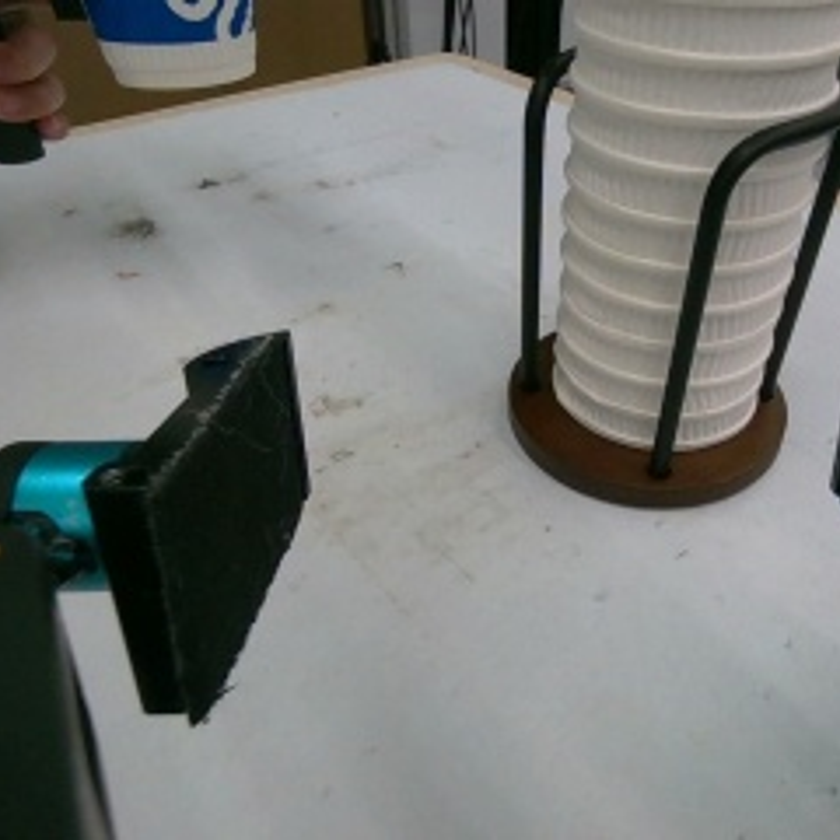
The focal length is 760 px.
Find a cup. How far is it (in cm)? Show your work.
Pixel: (173, 43)
Opposite edges: (99, 45), (253, 45)
Span in pixels = 253 − 99 = 154 px
True span ≈ 5.7 cm
Depth = focal length × true span ÷ span in pixels = 760 × 5.7 ÷ 154 = 28.1 cm
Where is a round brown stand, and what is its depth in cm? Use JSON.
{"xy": [600, 467], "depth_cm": 26.4}
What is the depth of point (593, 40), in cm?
20.7
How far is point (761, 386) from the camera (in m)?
0.29
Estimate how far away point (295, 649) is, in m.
0.22
